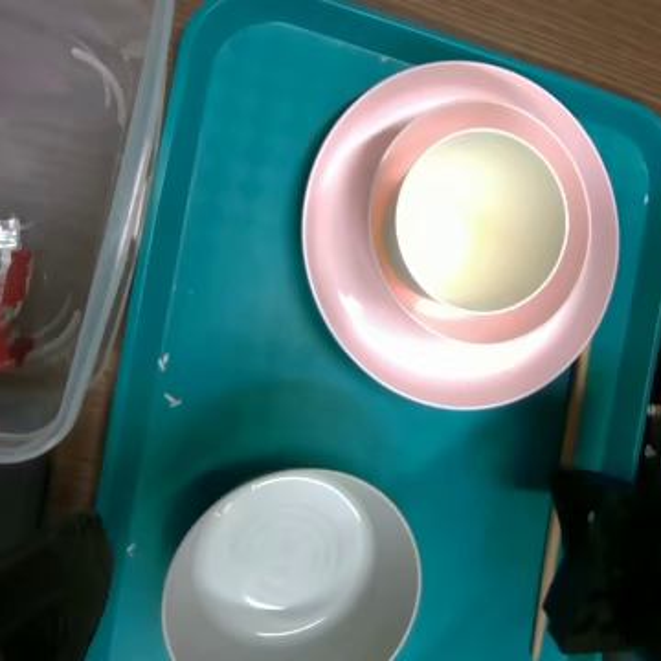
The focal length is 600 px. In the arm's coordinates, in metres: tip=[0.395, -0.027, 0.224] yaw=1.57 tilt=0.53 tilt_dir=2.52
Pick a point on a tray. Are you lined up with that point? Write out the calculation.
Tray: pixel (280, 406)
Spot straight below the gripper: (255, 380)
Offset right in the picture ≈ 0.012 m
Offset up in the picture ≈ -0.014 m
Picture right, in the arm's axes = (cos(yaw), sin(yaw)) = (cos(1.57), sin(1.57)) = (0.001, 1.000)
Picture up, in the arm's axes = (-sin(yaw), cos(yaw)) = (-1.000, 0.001)
Move = offset right × picture right + offset up × picture up = 0.012 × (0.001, 1.000) + (-0.014) × (-1.000, 0.001) = (0.014, 0.012) m
Goal = tip + move = (0.395, -0.027) + (0.014, 0.012) = (0.409, -0.015) m
Distance to move = √(0.014² + 0.012²) = 0.018 m
Lined up (within 0.02 m)? 0.018 < 0.02, so yes
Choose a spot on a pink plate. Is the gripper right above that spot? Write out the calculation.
Pink plate: pixel (447, 373)
Spot straight below the gripper: (255, 380)
Offset right in the picture ≈ 0.103 m
Offset up in the picture ≈ 0.003 m
Picture right, in the arm's axes = (cos(yaw), sin(yaw)) = (cos(1.57), sin(1.57)) = (0.001, 1.000)
Picture up, in the arm's axes = (-sin(yaw), cos(yaw)) = (-1.000, 0.001)
Move = offset right × picture right + offset up × picture up = 0.103 × (0.001, 1.000) + 0.003 × (-1.000, 0.001) = (-0.003, 0.103) m
Goal = tip + move = (0.395, -0.027) + (-0.003, 0.103) = (0.392, 0.076) m
Distance to move = √((-0.003)² + 0.103²) = 0.103 m
Lined up (within 0.02 m)? 0.103 ≥ 0.02, so no
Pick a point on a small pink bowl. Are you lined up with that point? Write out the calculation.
Small pink bowl: pixel (496, 329)
Spot straight below the gripper: (255, 380)
Offset right in the picture ≈ 0.113 m
Offset up in the picture ≈ 0.029 m
Picture right, in the arm's axes = (cos(yaw), sin(yaw)) = (cos(1.57), sin(1.57)) = (0.001, 1.000)
Picture up, in the arm's axes = (-sin(yaw), cos(yaw)) = (-1.000, 0.001)
Move = offset right × picture right + offset up × picture up = 0.113 × (0.001, 1.000) + 0.029 × (-1.000, 0.001) = (-0.029, 0.113) m
Goal = tip + move = (0.395, -0.027) + (-0.029, 0.113) = (0.366, 0.086) m
Distance to move = √((-0.029)² + 0.113²) = 0.117 m
Lined up (within 0.02 m)? 0.117 ≥ 0.02, so no
